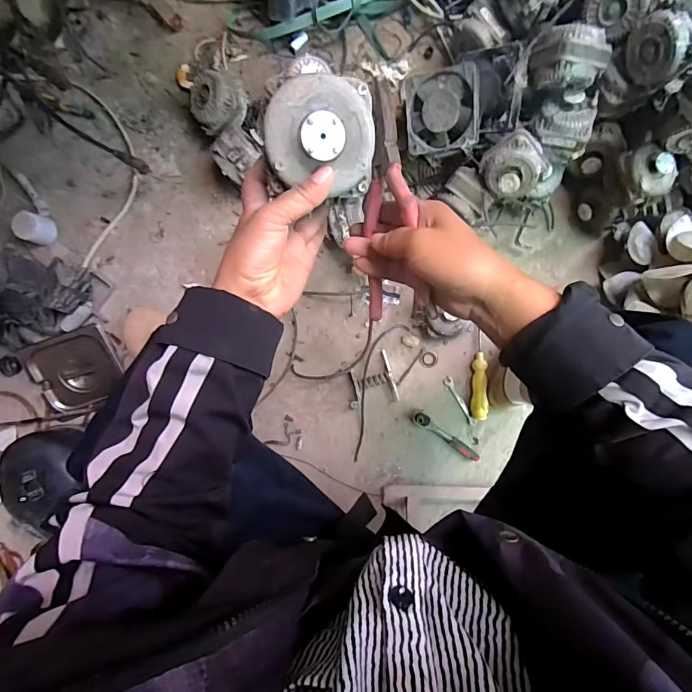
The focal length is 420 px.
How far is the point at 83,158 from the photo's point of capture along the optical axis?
813 mm

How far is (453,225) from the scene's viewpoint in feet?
1.03

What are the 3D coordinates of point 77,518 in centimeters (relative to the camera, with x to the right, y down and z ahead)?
(-16.6, 10.8, 25.9)

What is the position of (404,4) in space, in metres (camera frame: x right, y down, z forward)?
(0.100, -0.573, 0.740)

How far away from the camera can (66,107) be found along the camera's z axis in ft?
2.55

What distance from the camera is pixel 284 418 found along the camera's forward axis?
2.640ft

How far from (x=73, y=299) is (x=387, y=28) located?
728 millimetres

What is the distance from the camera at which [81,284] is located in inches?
30.83

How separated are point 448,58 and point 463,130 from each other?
18.5 centimetres

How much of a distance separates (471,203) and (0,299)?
839 mm

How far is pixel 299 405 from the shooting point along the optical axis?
804mm

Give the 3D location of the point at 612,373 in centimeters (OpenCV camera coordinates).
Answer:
(17.4, 1.9, 27.1)

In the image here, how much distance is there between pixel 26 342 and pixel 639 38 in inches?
43.17

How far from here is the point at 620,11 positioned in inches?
22.68

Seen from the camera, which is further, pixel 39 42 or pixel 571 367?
pixel 39 42

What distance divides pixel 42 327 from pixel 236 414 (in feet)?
2.30

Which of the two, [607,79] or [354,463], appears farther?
[354,463]

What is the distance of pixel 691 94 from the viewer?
0.52 meters

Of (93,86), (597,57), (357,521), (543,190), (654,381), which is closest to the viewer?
(654,381)

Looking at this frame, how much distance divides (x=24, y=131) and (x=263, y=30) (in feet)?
1.50

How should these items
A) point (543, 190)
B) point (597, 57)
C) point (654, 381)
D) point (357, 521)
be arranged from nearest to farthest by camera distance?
point (654, 381)
point (357, 521)
point (597, 57)
point (543, 190)

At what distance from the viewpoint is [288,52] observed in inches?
30.19

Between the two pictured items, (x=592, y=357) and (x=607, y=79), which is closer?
(x=592, y=357)
